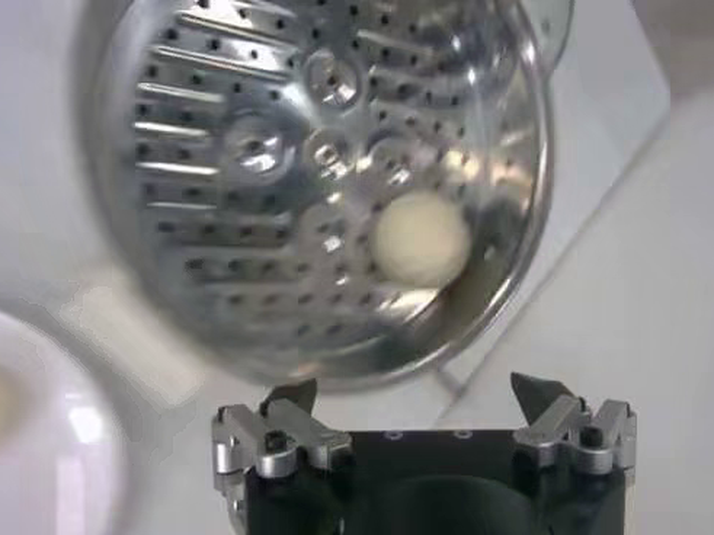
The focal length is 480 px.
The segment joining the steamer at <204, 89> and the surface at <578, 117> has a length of 50 centimetres.
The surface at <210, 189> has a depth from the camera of 33 centimetres.
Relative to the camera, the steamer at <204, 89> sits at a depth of 32 centimetres.
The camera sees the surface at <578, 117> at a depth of 62 centimetres.
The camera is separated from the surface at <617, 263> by 60 centimetres.
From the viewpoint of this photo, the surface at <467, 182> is 38 centimetres away.
